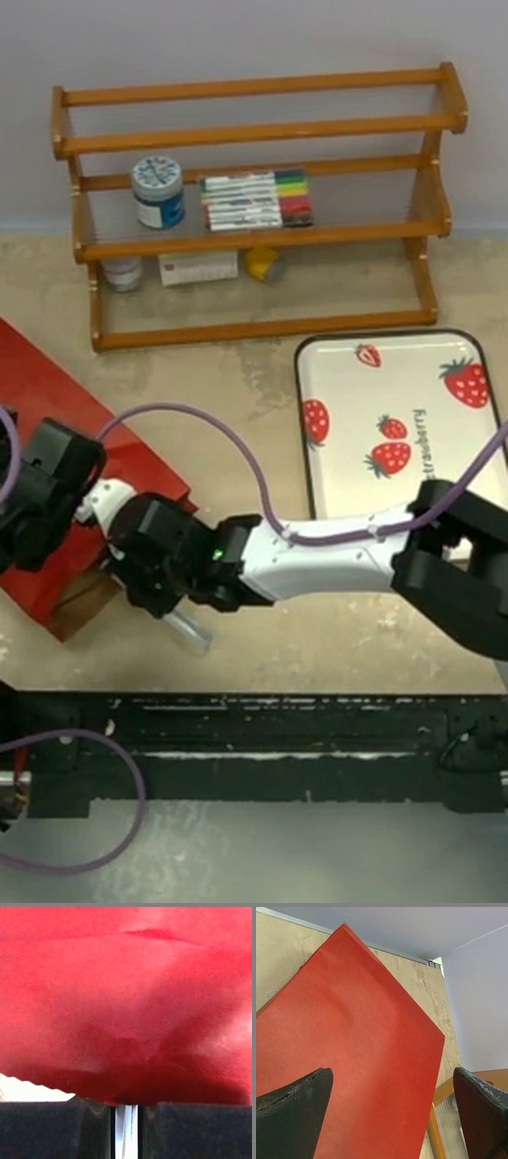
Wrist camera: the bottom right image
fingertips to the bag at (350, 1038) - 13.3 cm
